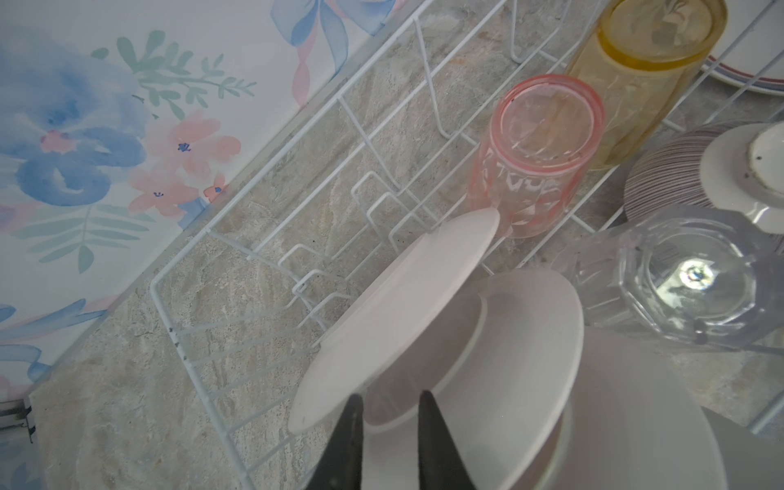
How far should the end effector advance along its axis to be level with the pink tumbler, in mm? 118 mm
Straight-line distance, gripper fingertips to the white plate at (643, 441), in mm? 98 mm
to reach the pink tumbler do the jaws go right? yes
